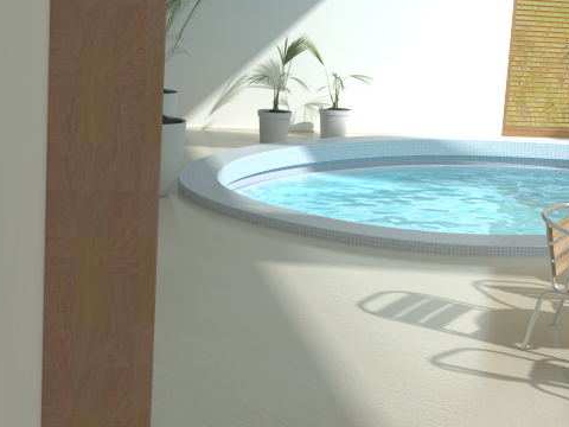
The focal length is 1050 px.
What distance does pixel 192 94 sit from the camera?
519 inches

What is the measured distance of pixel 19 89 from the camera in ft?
4.32

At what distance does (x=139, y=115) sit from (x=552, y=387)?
3.01 metres

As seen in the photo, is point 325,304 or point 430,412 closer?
point 430,412

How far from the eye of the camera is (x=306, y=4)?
519 inches

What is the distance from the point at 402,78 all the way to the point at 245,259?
710cm

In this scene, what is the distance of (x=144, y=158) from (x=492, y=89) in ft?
38.1

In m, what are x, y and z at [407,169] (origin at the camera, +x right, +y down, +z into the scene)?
(1.49, -0.54, 12.74)

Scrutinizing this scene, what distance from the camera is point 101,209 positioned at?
2853 mm

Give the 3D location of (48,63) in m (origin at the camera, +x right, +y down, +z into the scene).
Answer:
(-0.60, -0.38, 2.66)

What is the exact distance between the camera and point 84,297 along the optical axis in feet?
9.51

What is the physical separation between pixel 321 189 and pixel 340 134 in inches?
80.9

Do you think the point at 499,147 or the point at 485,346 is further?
the point at 499,147

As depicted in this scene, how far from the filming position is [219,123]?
13.3 metres

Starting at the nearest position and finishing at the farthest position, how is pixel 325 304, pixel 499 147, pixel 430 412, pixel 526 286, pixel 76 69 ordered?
pixel 76 69, pixel 430 412, pixel 325 304, pixel 526 286, pixel 499 147

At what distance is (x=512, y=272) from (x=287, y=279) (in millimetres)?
1608

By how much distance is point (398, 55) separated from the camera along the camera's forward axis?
1357 centimetres

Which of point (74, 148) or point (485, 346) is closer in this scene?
point (74, 148)

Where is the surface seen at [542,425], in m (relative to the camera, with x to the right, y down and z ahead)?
(1.12, 0.92, 4.60)

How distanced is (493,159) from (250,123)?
315 centimetres

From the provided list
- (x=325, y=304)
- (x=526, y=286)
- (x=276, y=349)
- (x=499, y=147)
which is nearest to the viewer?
(x=276, y=349)

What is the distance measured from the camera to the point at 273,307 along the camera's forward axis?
6.06 metres

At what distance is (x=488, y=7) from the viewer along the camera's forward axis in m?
13.7
